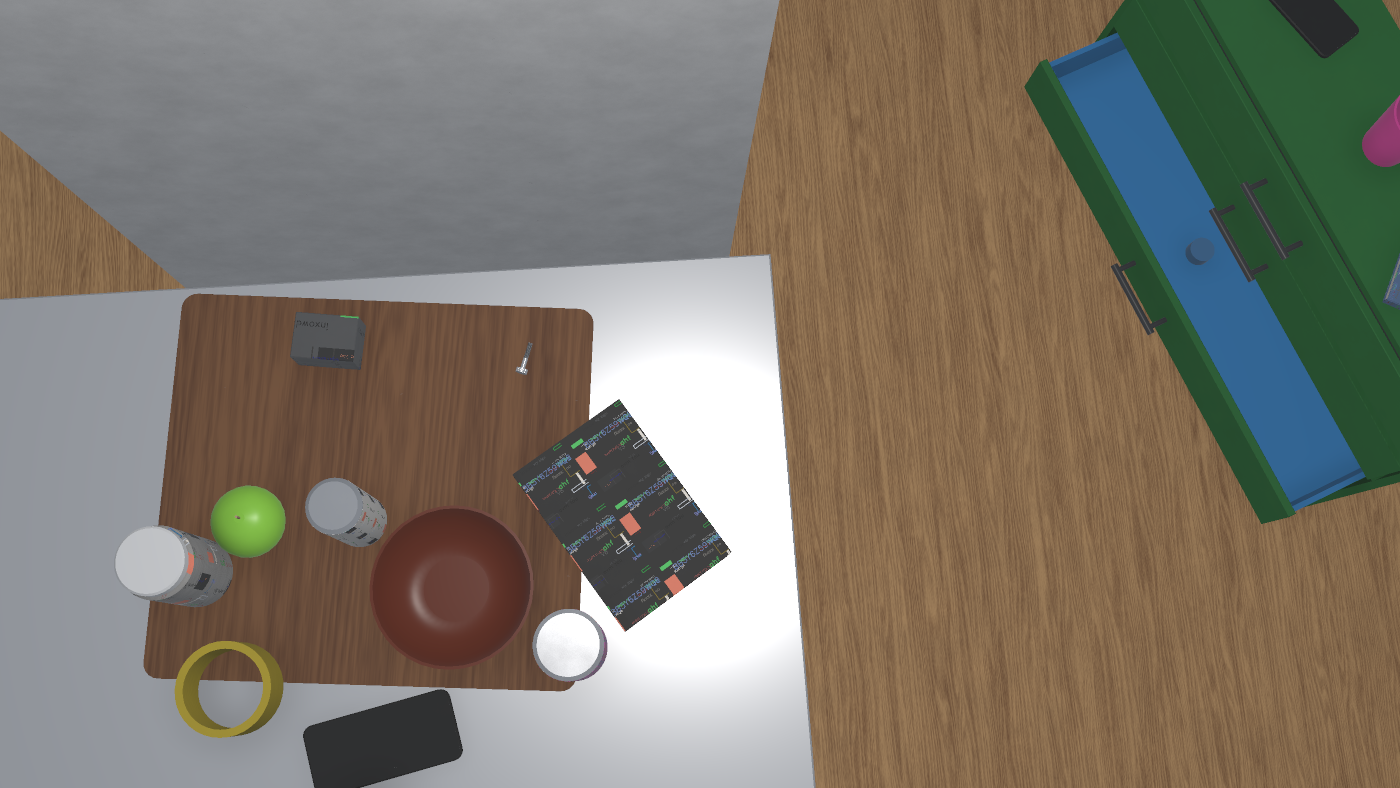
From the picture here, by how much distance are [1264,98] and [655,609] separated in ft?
3.620

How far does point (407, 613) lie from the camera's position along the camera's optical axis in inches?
55.60

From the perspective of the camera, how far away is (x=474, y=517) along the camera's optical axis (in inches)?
55.69

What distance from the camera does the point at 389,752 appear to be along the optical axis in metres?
1.387

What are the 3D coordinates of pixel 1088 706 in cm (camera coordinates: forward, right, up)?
(226.6, 62.2, -50.1)

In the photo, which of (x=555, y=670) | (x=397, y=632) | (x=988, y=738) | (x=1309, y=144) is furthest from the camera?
(x=988, y=738)

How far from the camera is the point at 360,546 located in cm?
142.3

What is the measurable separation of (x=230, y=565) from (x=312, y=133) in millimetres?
513

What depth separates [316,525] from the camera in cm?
130.4

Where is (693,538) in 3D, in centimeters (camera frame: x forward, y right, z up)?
(142.4, -0.7, -14.5)

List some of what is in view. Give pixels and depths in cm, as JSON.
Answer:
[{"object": "jar", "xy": [172, 566], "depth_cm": 127.5}]

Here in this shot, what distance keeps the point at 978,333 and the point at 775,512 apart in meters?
1.030

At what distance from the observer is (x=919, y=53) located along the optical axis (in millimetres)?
2479

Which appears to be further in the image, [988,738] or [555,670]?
[988,738]

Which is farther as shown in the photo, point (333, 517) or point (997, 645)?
point (997, 645)

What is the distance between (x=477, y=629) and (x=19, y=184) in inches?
57.07

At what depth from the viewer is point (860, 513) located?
2314 mm

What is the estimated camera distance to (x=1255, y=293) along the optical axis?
2.171 meters
